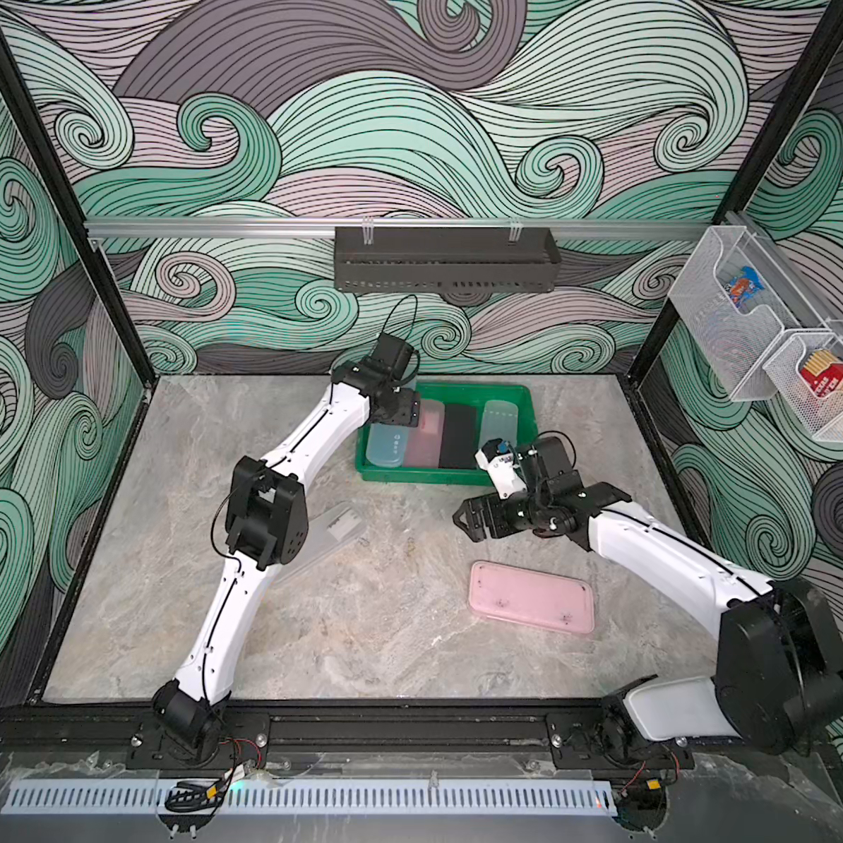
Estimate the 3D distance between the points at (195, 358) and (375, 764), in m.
0.93
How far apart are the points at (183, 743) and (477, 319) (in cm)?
94.9
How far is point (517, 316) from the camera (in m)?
1.16
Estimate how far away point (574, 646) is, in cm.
83.8
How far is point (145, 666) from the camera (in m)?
0.82
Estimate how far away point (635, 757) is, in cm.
67.3
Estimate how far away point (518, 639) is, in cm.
85.0
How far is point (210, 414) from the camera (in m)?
1.17
